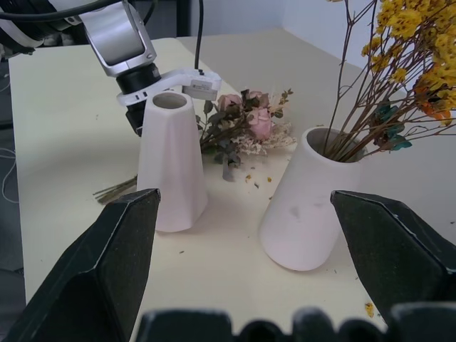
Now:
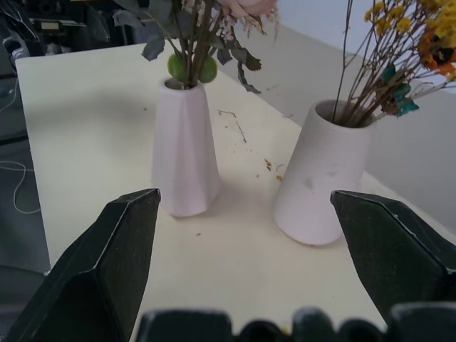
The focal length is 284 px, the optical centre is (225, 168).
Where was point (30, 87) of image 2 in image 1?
[22, 82]
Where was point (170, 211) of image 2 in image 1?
hidden
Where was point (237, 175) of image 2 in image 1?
[226, 190]
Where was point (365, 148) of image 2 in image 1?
[354, 182]
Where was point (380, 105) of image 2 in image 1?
[373, 139]
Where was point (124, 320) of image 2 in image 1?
on the gripper
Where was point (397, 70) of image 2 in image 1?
[391, 107]
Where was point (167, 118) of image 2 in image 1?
[153, 136]
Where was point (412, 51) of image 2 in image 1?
[407, 93]
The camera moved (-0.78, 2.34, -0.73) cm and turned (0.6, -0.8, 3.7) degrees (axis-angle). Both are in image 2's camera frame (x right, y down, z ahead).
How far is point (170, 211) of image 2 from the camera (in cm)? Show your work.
In image 1: hidden, so can't triangulate
Estimated depth ≈ 31.8 cm
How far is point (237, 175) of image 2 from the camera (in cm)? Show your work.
In image 1: (226, 190)
Lens distortion: small
Corrected for the turn = (226, 190) rotated by (-0.6, 0.8, -3.7) degrees = (231, 193)
Shift in y = 193 - 175 = 18 px
Pixels from centre = 193 - 168 = 25 px
Depth = (focal length · move down - pixels from centre · move ahead) / shift = (284 · 2.34 - 25 · (-0.73)) / 18 = (664.56 - (-18.25)) / 18 = 682.81 / 18 = 37.9 cm
